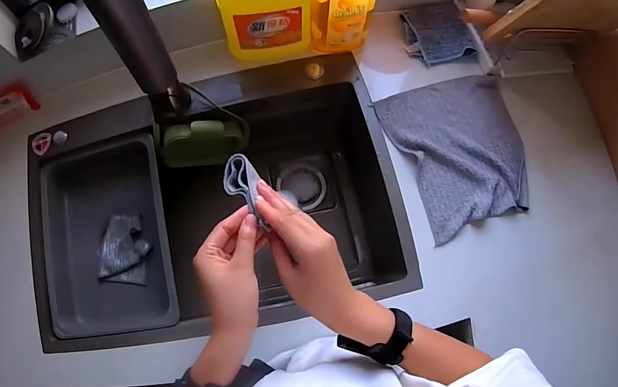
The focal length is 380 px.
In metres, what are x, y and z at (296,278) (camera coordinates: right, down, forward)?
(-0.011, 0.078, 0.348)

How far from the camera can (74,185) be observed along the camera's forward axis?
0.751 meters

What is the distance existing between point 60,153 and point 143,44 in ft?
1.783

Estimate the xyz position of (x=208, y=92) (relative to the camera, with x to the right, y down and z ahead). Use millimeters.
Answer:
(-185, -193, 691)

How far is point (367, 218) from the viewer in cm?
77.6

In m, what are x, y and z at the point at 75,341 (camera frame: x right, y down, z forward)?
(-0.399, 0.262, 0.542)

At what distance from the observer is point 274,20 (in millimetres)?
569

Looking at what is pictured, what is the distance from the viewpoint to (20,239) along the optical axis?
0.684 m

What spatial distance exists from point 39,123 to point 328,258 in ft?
2.272

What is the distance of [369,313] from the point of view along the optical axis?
361 millimetres

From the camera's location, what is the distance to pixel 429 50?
0.693 meters

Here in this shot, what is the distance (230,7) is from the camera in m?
0.530

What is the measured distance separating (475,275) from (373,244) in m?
0.234

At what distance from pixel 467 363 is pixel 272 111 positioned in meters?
0.553

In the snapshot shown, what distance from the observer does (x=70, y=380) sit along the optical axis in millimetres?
761

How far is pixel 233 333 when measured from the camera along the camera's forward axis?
0.319m

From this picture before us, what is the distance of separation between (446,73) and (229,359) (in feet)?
2.103
